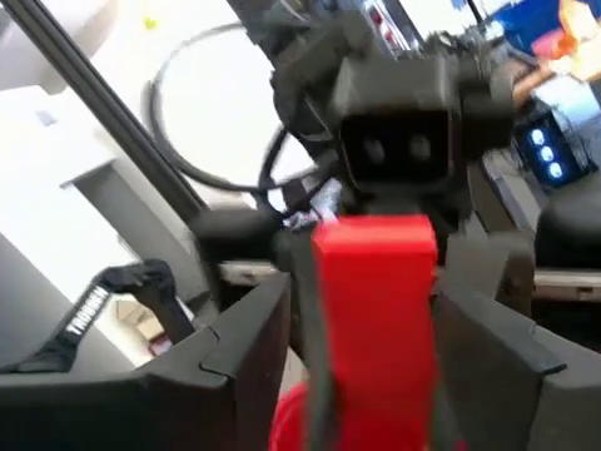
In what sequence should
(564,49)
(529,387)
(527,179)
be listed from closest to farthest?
(529,387), (564,49), (527,179)

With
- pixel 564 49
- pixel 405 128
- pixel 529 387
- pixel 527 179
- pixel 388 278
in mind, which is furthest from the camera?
pixel 527 179

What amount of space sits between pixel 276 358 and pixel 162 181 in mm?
552

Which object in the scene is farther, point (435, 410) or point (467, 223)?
point (467, 223)

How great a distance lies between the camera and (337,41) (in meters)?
0.210

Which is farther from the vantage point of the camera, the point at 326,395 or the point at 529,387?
the point at 326,395

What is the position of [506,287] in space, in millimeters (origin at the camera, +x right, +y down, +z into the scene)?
(73, 22, 138)

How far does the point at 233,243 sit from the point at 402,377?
0.104 metres

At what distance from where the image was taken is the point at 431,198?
0.579 feet

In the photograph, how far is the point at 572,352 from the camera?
62 mm

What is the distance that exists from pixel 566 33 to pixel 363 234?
83.22 inches

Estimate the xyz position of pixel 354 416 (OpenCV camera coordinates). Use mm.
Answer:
(16, 55, 116)

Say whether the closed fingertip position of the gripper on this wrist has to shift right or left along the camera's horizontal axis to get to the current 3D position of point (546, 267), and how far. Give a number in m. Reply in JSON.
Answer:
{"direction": "right", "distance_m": 0.080}

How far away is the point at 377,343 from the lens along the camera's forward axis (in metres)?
0.110

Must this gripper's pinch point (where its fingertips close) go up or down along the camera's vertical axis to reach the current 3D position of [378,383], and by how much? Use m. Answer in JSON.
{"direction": "down", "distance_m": 0.026}

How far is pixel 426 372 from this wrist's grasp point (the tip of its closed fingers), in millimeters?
28

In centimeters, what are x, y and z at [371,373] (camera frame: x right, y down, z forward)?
(2.0, 4.1, 11.2)

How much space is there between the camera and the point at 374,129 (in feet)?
0.518

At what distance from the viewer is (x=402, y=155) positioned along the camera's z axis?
0.541 feet

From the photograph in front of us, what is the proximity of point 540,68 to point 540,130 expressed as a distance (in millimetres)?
616

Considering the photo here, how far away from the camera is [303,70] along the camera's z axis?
0.220m

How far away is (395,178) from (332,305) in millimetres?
85

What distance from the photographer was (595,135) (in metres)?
2.499

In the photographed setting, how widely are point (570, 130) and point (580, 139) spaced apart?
0.133 meters

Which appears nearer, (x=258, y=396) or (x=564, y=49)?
(x=258, y=396)

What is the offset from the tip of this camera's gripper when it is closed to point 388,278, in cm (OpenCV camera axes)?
(0.4, -0.5, -0.5)

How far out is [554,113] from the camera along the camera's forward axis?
2.213 m
